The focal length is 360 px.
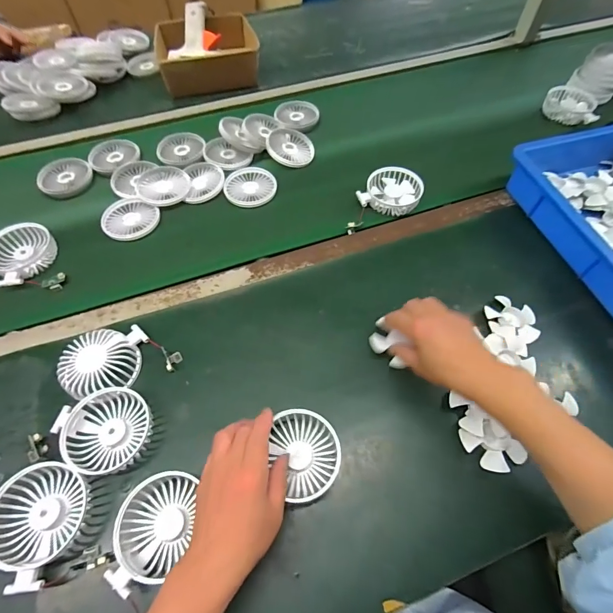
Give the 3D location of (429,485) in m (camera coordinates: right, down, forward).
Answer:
(0.137, 0.199, 0.406)

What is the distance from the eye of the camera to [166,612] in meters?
0.28

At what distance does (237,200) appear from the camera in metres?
0.62

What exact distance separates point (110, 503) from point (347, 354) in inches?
12.28

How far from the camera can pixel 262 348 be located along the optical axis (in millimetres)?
474

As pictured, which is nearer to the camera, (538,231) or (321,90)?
(538,231)

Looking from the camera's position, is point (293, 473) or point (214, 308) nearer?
point (293, 473)

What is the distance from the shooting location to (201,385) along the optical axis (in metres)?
0.45

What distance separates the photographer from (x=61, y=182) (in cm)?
64.3

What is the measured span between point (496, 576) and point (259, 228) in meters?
0.60

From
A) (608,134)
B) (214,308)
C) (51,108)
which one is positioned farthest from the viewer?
(51,108)

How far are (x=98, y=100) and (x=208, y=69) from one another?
0.26 metres

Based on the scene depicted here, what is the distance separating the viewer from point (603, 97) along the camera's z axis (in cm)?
77.6

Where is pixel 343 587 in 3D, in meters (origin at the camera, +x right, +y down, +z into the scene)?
(0.036, 0.272, 0.352)

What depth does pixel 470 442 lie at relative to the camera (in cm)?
40.6

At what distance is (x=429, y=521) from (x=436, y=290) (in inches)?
11.71

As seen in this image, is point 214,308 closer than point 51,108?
Yes

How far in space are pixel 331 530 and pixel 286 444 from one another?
9.6cm

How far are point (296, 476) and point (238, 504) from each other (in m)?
0.09

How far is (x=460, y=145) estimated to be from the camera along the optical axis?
0.70m

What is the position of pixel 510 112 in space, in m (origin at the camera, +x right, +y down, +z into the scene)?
(0.439, -0.417, 0.779)

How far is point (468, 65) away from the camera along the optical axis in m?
0.86

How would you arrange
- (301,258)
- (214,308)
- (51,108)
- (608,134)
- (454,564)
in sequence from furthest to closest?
(51,108) > (608,134) > (301,258) > (214,308) > (454,564)
